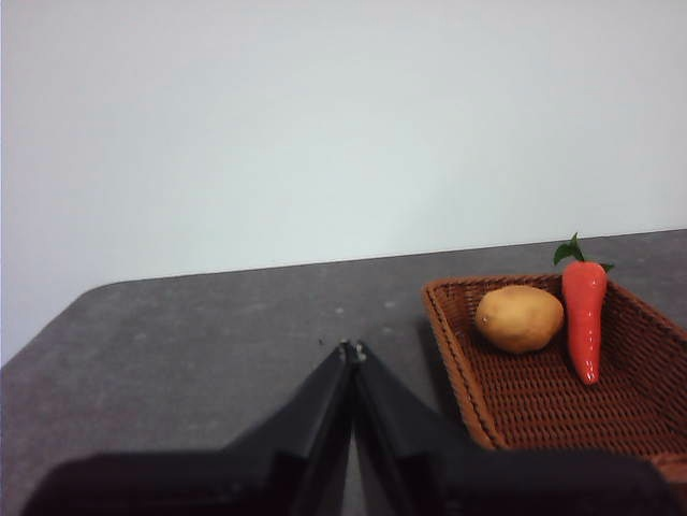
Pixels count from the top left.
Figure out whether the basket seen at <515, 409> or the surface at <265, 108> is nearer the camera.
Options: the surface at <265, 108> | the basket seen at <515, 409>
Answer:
the basket seen at <515, 409>
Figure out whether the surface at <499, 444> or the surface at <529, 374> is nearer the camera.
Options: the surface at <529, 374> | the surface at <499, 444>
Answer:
the surface at <499, 444>
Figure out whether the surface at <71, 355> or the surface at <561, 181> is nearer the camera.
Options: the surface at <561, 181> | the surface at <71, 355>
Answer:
the surface at <71, 355>
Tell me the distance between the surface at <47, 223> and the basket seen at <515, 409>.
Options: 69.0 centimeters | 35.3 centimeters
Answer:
69.0 centimeters
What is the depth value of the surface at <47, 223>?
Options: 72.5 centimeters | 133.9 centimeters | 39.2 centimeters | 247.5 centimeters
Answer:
72.5 centimeters
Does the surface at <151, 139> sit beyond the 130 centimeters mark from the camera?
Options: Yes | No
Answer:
No
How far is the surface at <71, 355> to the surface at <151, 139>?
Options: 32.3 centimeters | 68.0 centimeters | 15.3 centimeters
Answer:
32.3 centimeters
